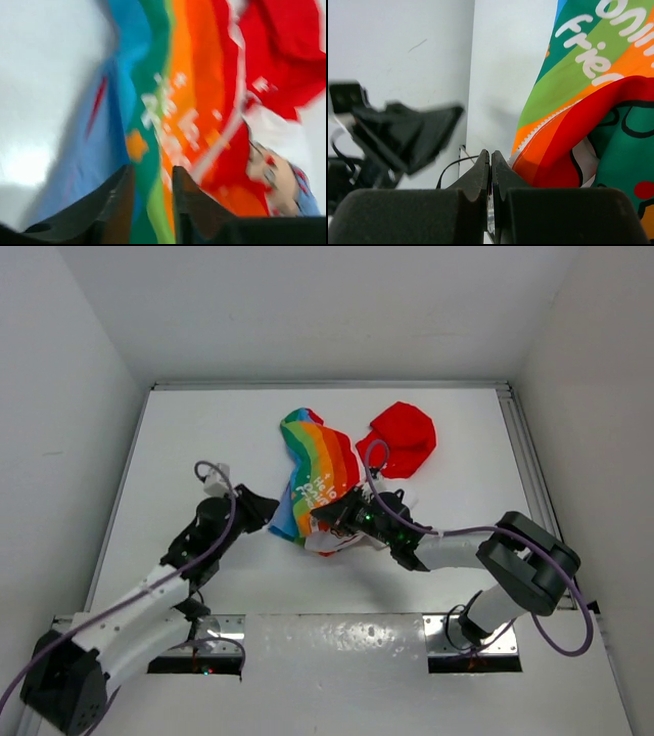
Operator: Measured only along the gripper's pointing direction, how far away from the fingertips is the rainbow fabric at <174, 96>?
Robot: 0.161 metres forward.
Operator: To center the gripper on the rainbow fabric at <174, 96>, go left or right?
Robot: Pretty sure it's right.
